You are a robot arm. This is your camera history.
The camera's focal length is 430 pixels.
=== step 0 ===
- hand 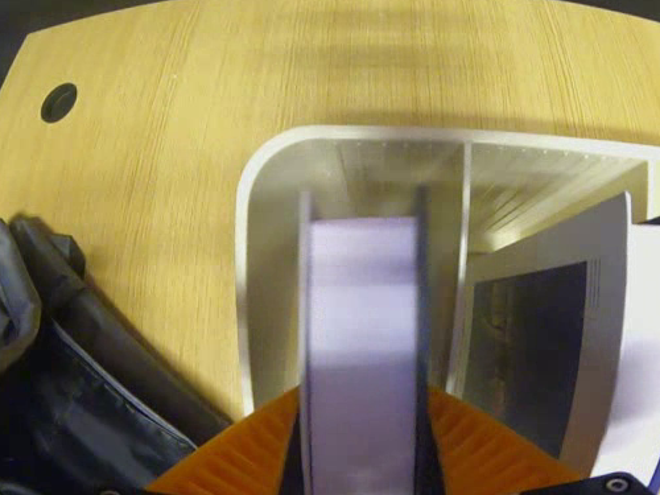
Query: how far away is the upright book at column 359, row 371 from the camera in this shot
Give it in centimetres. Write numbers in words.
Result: Twelve centimetres.
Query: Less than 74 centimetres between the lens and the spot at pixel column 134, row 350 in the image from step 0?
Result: Yes.
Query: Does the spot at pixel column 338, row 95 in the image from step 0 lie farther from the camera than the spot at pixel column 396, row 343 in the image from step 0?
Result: Yes.
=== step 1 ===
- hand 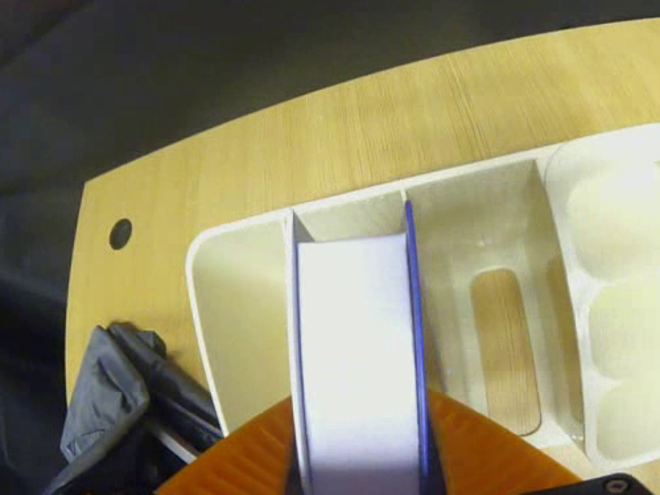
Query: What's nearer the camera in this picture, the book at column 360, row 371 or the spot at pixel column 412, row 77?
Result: The book at column 360, row 371.
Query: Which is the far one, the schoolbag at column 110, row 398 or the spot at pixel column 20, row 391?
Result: The spot at pixel column 20, row 391.
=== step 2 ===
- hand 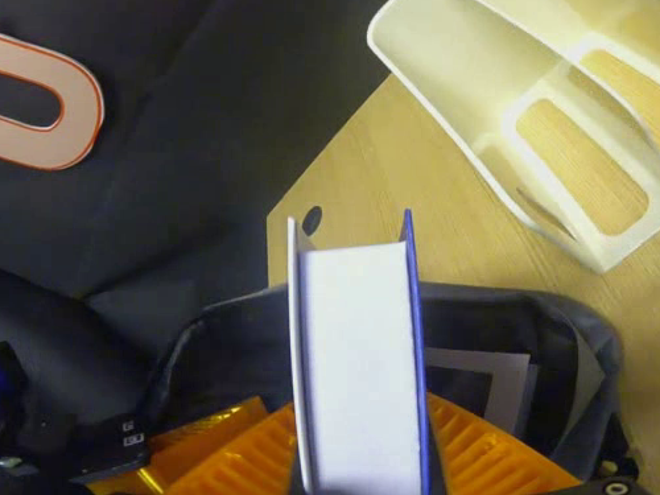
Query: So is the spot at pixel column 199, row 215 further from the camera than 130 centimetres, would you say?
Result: No.
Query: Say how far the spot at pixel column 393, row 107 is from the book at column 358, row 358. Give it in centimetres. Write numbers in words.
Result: Fifty-five centimetres.
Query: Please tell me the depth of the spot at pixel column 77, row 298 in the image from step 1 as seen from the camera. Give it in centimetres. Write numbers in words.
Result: Sixty-three centimetres.
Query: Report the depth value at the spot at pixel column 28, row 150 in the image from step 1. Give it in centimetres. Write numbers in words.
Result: Fifty-two centimetres.
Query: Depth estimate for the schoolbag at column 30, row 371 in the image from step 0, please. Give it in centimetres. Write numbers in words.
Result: Thirty-one centimetres.
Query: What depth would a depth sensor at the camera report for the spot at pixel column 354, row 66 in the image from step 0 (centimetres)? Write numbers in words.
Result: Thirty-five centimetres.
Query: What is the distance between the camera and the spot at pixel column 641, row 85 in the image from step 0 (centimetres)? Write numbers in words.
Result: Thirty-one centimetres.
